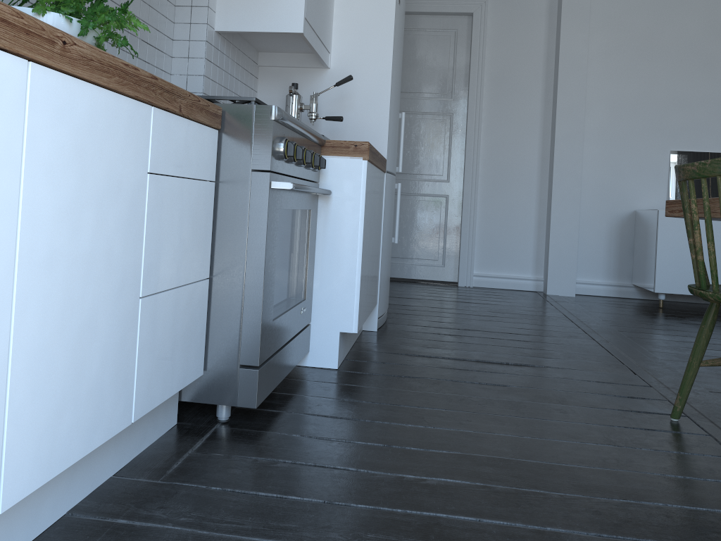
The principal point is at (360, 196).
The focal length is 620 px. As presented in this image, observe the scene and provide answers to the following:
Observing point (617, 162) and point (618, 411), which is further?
point (617, 162)

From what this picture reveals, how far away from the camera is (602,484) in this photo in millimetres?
1477

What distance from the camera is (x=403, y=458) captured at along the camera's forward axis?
61.6 inches

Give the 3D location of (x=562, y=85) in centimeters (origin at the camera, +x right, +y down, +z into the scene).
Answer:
(165, -90, 506)

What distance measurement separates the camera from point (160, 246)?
139cm

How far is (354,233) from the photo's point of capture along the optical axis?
2381 mm

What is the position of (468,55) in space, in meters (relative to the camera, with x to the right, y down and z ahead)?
(0.94, -1.23, 5.41)

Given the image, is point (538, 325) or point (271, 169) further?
point (538, 325)

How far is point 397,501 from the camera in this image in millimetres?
1327

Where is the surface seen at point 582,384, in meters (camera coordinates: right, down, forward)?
(0.85, 0.72, 2.36)

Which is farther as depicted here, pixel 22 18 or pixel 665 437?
pixel 665 437

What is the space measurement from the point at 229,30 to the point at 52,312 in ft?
5.98

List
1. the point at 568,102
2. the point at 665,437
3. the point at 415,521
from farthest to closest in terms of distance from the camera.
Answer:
the point at 568,102 > the point at 665,437 > the point at 415,521

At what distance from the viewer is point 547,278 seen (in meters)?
5.05

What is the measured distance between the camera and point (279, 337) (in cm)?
190

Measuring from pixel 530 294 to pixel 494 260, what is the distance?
0.44m

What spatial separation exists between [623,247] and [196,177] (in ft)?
14.6

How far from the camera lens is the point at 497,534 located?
1215 mm

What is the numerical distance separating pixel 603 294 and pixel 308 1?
12.3ft

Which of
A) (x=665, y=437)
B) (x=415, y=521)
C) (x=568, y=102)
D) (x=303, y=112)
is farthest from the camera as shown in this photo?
(x=568, y=102)

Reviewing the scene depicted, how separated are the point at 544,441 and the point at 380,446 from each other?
475 millimetres

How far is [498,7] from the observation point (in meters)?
5.34

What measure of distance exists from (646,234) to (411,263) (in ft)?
6.24
